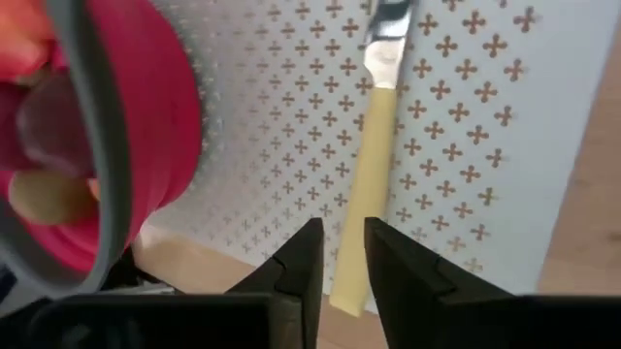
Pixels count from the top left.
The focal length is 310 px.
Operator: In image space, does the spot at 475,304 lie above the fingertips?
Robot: no
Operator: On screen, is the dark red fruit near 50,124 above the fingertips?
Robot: yes
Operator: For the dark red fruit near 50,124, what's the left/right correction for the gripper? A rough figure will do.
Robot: 5 in left
